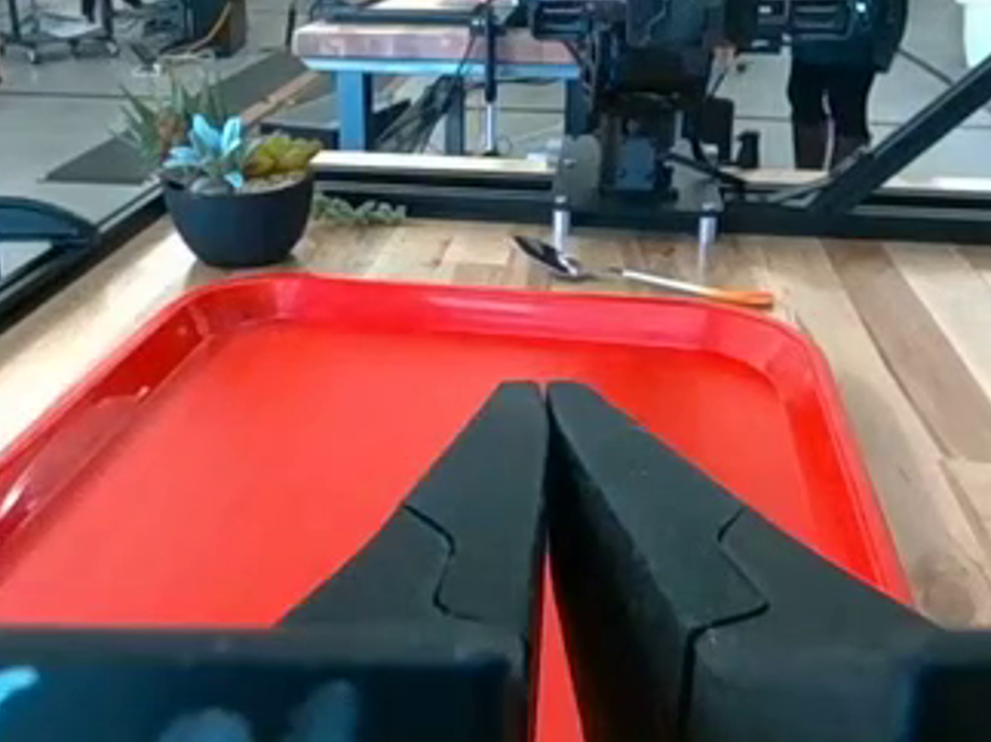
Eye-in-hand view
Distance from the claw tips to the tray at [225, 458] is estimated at 36.9 cm.
